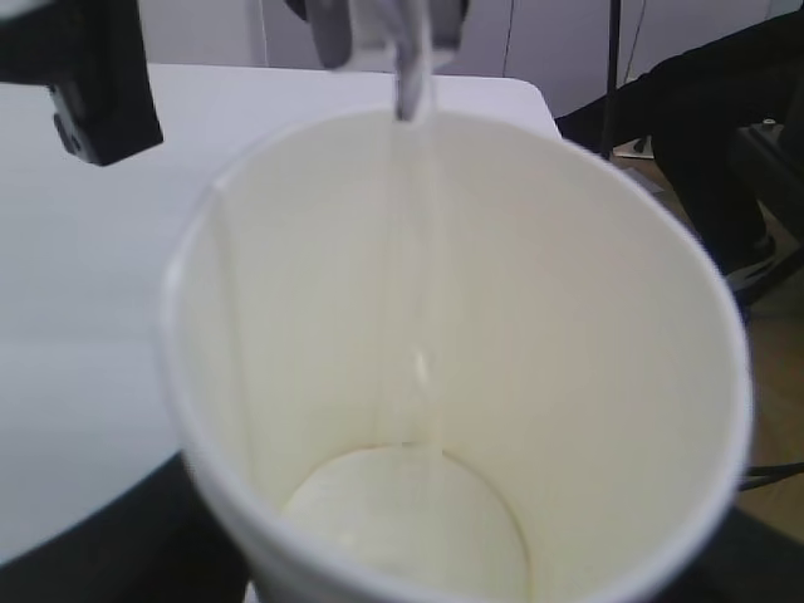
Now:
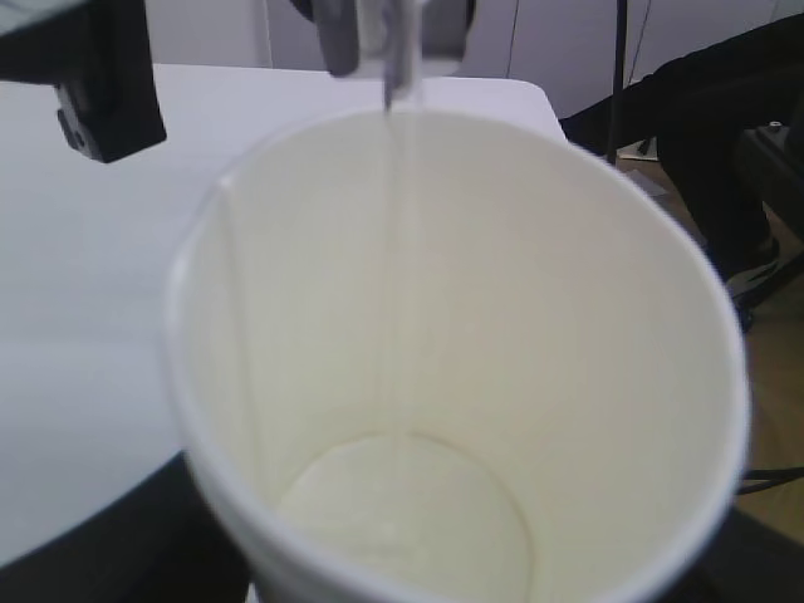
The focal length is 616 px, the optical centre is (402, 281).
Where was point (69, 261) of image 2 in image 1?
[66, 263]
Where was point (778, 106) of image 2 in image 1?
[772, 103]
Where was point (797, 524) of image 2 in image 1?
[794, 520]
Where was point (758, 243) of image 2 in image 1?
[754, 240]
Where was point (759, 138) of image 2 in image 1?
[753, 136]
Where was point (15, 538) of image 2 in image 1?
[14, 539]
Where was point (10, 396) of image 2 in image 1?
[8, 397]
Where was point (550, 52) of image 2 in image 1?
[546, 50]
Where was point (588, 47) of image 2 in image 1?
[584, 45]
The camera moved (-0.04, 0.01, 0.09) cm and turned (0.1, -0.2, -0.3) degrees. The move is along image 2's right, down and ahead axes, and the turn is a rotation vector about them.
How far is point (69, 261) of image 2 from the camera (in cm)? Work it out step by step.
In image 1: (66, 263)
Lens distortion: small
Without the rotation = (66, 263) rotated by (-0.1, 0.2, 0.3) degrees = (69, 262)
Parallax in y = 262 - 261 = 1 px, too small to triangulate
Estimated depth: about 30.8 cm
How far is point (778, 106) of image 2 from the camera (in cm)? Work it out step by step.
In image 1: (772, 103)
Lens distortion: small
Without the rotation = (772, 103) rotated by (-0.1, 0.2, 0.3) degrees = (776, 106)
Parallax in x = 776 - 778 = -2 px, too small to triangulate
Estimated depth: about 115.7 cm
